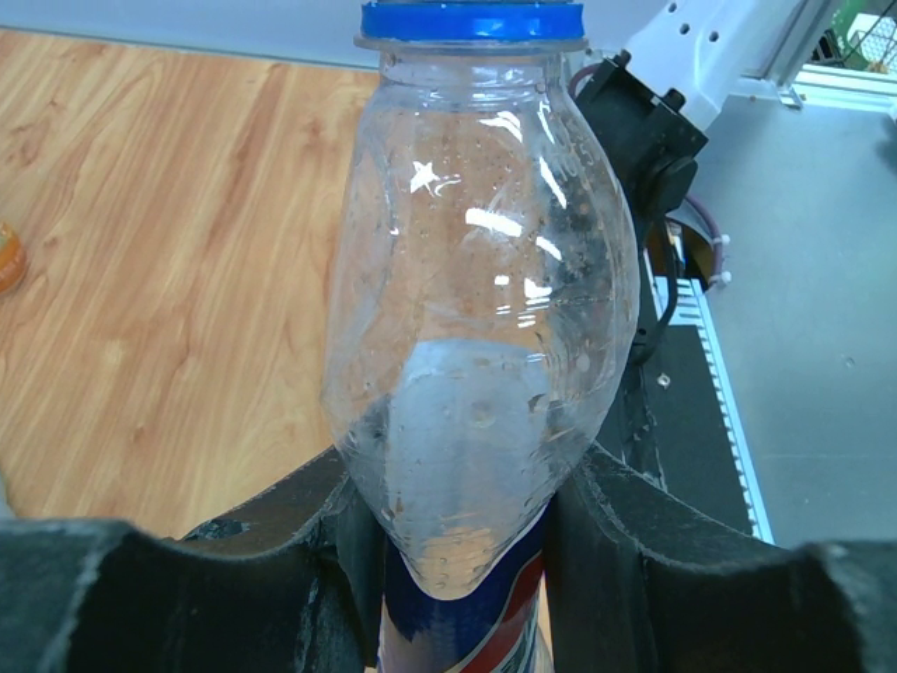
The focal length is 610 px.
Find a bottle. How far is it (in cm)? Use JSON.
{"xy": [482, 311], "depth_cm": 8.0}
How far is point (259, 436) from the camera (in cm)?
37.5
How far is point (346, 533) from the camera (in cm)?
7.9
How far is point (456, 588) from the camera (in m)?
0.094
